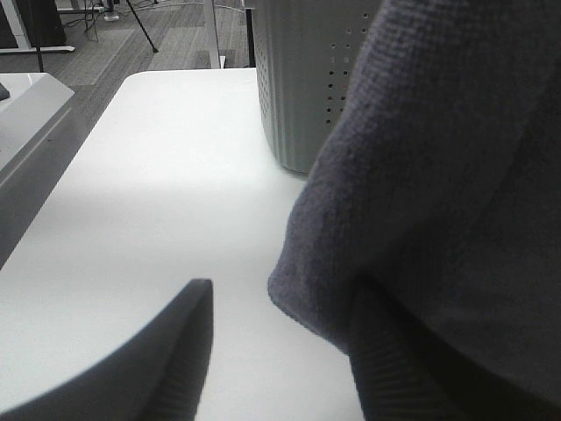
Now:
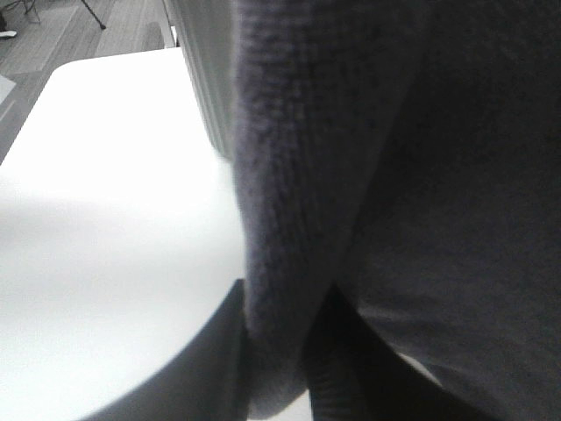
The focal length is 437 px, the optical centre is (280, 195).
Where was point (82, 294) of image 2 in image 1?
[144, 278]
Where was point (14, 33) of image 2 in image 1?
[72, 48]
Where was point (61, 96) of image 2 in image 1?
[131, 101]
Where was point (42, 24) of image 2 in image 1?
[99, 43]
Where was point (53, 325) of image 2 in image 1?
[115, 303]
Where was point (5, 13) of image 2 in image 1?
[67, 29]
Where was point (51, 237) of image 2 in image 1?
[116, 224]
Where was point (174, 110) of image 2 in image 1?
[235, 122]
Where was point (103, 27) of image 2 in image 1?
[156, 51]
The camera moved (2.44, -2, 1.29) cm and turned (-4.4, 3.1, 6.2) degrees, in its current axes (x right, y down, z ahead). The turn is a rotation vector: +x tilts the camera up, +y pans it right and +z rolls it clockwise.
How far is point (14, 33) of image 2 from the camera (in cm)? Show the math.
Same point in image 1: (72, 48)
Lens distortion: small
Corrected for the turn = (72, 48) rotated by (4.4, -3.1, -6.2) degrees = (18, 31)
Parallax in x = 18 - 14 = 4 px, too small to triangulate
Estimated depth ~ 288.6 cm
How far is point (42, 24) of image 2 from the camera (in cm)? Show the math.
Same point in image 1: (99, 43)
Lens distortion: small
Corrected for the turn = (99, 43) rotated by (4.4, -3.1, -6.2) degrees = (47, 23)
Parallax in x = 47 - 42 = 5 px, too small to triangulate
Estimated depth ~ 293.3 cm
